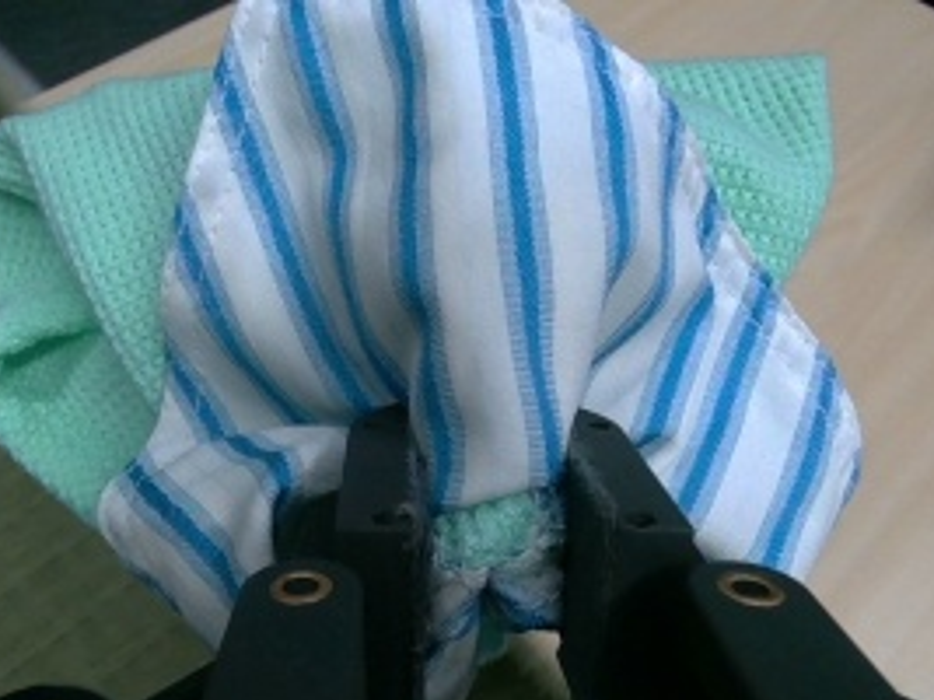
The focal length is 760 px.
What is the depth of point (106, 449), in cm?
13.0
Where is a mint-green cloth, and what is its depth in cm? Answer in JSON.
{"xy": [75, 169], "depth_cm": 12.3}
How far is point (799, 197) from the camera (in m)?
0.137
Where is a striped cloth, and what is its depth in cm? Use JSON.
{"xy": [460, 253], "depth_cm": 8.5}
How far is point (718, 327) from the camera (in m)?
0.113
